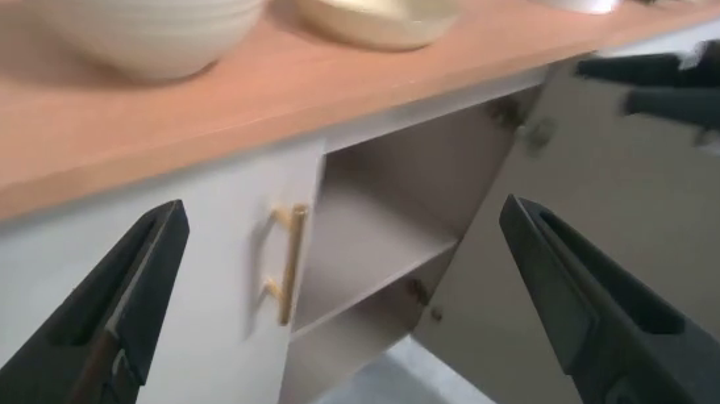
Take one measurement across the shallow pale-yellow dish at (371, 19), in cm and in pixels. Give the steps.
Physical size ≈ 11.5 cm
Edges: (307, 19), (456, 19)
Apparent size = 456 − 307 = 149 px
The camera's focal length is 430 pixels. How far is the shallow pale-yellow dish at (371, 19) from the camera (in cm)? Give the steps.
Distance = focal length × physical size / apparent size = 430 × 11.5 / 149 = 33.2 cm
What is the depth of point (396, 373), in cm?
98.2
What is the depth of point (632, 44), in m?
0.524
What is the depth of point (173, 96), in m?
0.208
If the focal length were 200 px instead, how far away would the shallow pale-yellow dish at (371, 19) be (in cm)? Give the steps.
Distance = focal length × physical size / apparent size = 200 × 11.5 / 149 = 15.4 cm
